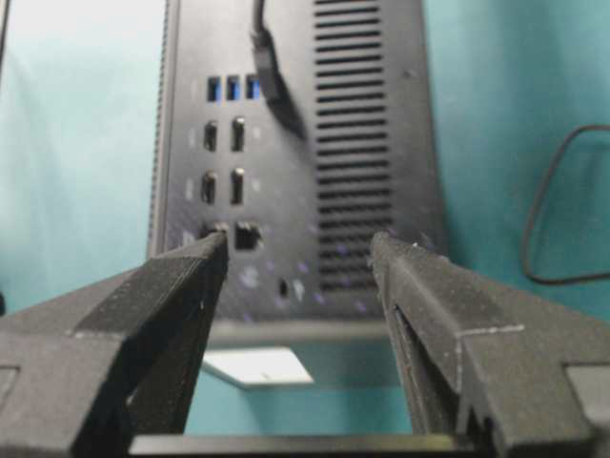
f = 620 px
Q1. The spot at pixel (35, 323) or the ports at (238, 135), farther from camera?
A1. The ports at (238, 135).

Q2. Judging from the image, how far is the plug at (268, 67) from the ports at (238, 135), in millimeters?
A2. About 34 mm.

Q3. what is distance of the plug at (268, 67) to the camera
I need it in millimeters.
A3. About 241 mm.

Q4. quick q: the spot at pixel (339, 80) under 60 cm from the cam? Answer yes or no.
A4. Yes.

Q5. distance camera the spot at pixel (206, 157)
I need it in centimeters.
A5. About 25.6 cm.

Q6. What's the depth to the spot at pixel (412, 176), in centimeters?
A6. About 24.7 cm.

